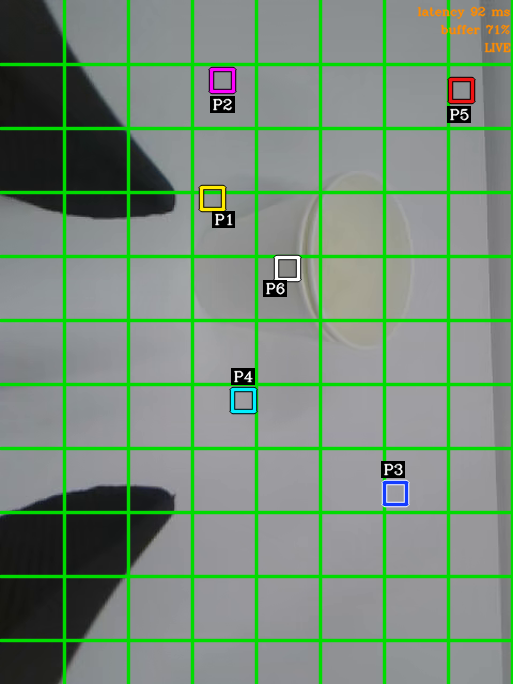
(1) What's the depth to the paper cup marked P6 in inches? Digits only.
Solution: 8.6
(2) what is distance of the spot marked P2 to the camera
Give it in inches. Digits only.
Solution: 11.3
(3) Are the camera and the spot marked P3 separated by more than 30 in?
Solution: Nope.
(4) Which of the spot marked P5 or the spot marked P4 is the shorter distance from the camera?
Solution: spot marked P4
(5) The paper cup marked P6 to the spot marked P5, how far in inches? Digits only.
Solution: 14.2
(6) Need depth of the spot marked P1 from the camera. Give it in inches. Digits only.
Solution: 11.2
